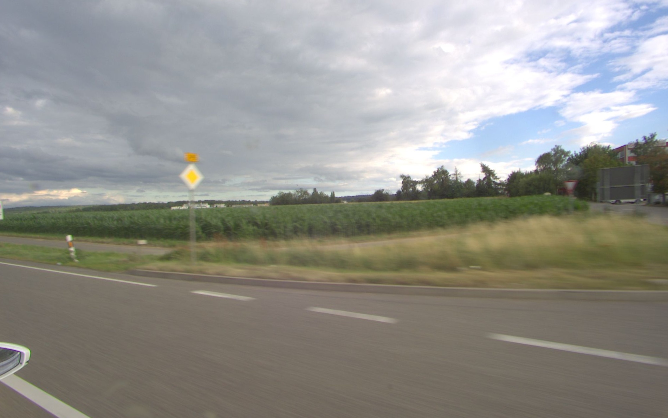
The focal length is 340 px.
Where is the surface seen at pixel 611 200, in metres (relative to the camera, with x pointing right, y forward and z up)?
(17.28, 21.43, 0.53)

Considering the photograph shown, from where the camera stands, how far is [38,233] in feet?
109

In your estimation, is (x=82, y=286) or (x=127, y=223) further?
(x=127, y=223)

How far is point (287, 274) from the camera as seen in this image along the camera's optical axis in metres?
8.12

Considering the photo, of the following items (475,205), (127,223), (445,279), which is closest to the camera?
(445,279)

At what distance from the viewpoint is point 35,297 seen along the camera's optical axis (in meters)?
6.88

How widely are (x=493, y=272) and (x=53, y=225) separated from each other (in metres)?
39.8

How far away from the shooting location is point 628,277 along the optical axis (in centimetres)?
713

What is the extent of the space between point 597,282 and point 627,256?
275 cm

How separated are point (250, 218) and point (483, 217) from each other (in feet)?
58.6

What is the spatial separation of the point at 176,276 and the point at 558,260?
31.8ft

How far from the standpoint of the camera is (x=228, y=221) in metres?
22.7

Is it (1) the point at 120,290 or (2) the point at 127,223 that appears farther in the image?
(2) the point at 127,223

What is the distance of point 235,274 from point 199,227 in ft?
50.8

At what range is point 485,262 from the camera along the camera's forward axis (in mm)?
8829

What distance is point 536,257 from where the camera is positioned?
875 cm

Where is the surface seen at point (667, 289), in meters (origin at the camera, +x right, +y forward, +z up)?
(6.19, 6.36, -1.44)

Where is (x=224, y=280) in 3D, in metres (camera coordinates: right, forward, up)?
(-2.61, 8.20, -1.64)

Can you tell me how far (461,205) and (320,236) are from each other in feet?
48.2

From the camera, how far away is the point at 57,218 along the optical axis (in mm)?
33059

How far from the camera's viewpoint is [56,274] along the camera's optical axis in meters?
9.66

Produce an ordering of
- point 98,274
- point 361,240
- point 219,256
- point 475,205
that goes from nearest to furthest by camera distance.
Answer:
1. point 98,274
2. point 219,256
3. point 361,240
4. point 475,205

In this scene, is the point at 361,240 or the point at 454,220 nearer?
the point at 361,240
